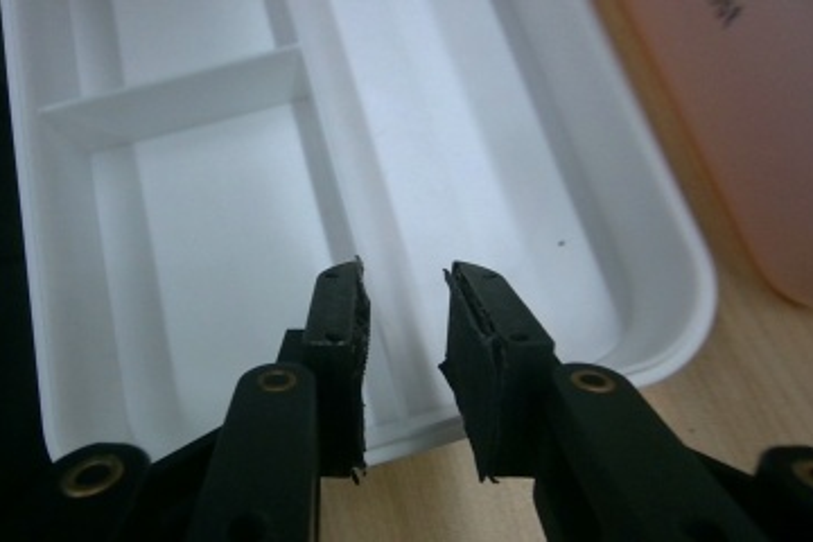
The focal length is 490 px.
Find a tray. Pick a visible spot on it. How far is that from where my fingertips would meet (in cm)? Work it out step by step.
Where the fingertips would meet: at (403, 308), depth ~ 11.2 cm
Tray: at (260, 141), depth ~ 15.9 cm
Forward = object depth - fingertip depth = 15.9 - 11.2 = 4.7 cm
Right of the fingertips ~ -4.2 cm
Down from the fingertips ~ -5.1 cm
Distance = sqrt(forward**2 + right**2 + down**2) = sqrt(4.7**2 + (-4.2)**2 + (-5.1)**2) = 8.1 cm
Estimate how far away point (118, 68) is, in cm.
16.8
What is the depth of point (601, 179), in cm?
14.9
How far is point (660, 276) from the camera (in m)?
0.127
